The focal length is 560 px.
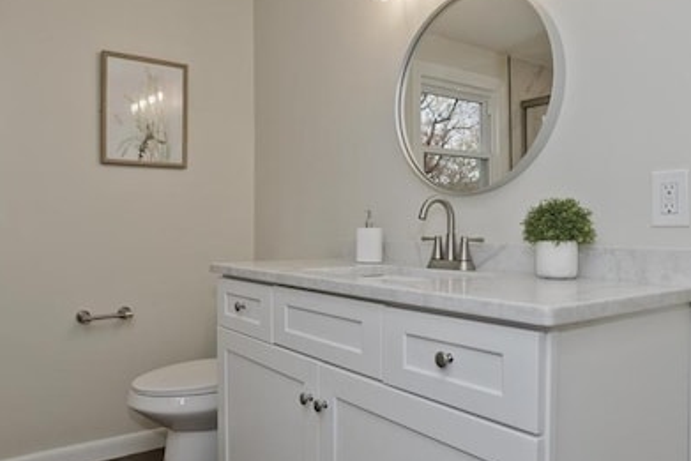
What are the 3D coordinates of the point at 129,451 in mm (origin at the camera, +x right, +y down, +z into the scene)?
(-978, 1002, 2490)

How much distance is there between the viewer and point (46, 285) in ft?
7.58

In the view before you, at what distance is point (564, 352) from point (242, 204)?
2.14 metres

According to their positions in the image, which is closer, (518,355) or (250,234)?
(518,355)

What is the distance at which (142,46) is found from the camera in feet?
8.31

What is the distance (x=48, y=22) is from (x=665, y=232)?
7.80ft

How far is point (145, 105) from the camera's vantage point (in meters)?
2.53

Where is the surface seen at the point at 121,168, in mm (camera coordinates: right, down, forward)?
(-1008, -277, 2482)

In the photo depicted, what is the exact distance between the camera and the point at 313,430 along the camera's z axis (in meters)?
1.42

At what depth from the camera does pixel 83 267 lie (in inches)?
94.3

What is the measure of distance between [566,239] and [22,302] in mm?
2091

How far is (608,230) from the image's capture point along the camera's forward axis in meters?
1.37

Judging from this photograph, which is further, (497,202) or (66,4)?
(66,4)

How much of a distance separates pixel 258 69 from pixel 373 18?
92cm

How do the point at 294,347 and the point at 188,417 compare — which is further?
the point at 188,417

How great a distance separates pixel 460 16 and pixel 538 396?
127 centimetres

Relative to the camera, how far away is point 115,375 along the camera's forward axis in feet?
8.14

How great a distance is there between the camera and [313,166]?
2.42 meters

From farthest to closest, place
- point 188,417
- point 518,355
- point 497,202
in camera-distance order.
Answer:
point 188,417 > point 497,202 > point 518,355

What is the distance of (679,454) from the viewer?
3.89 ft

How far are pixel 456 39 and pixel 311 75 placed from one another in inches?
32.3

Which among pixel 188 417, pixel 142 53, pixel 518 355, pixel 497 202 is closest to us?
pixel 518 355

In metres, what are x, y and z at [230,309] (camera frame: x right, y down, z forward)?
(-0.38, 0.26, 1.82)
